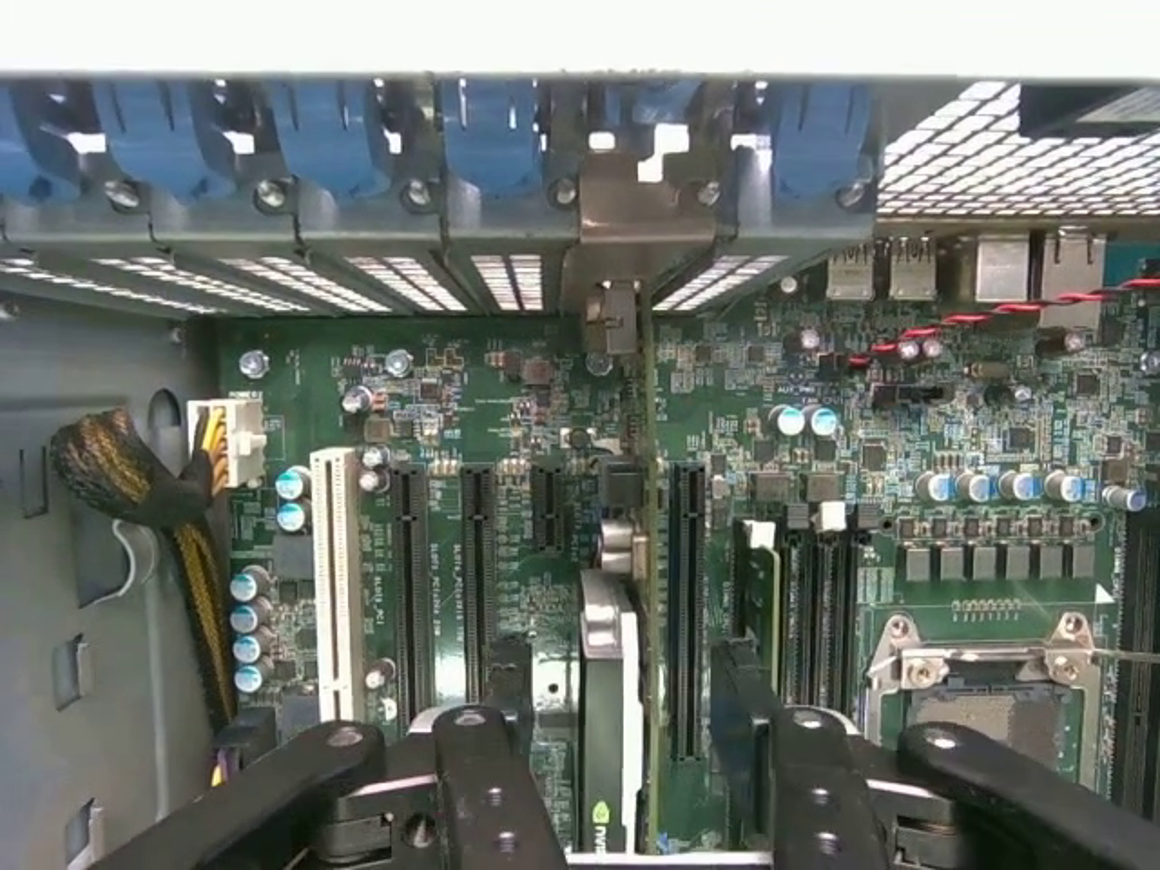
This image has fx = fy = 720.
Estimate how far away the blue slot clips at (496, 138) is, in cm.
9.1
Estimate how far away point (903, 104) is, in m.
0.10
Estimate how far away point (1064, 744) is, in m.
0.23
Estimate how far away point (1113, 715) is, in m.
0.23
